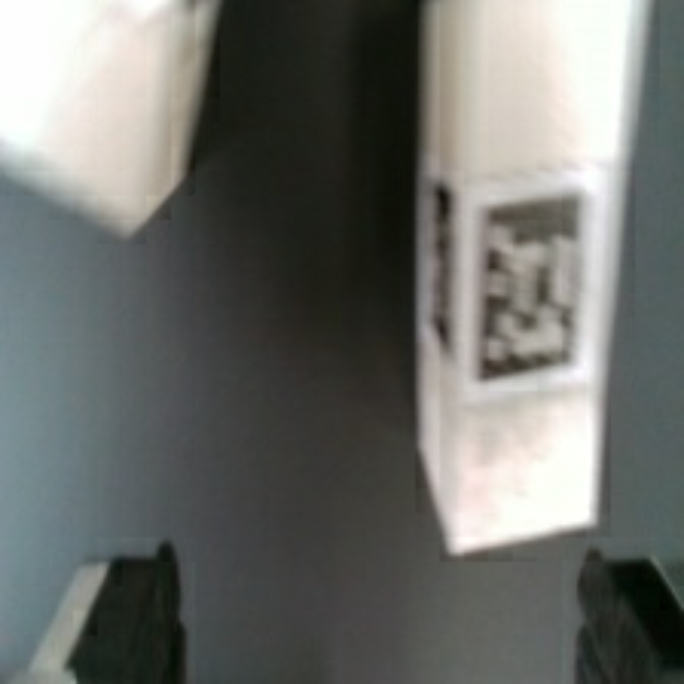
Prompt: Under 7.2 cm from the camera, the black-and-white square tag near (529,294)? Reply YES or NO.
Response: NO

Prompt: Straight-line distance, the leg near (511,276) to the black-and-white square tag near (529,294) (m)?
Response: approx. 0.004 m

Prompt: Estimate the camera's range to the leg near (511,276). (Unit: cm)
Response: approx. 8.9 cm

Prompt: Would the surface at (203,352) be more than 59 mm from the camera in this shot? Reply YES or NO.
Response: YES

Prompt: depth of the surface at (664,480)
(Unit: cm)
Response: approx. 13.9 cm

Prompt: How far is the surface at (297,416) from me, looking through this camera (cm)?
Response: approx. 12.3 cm

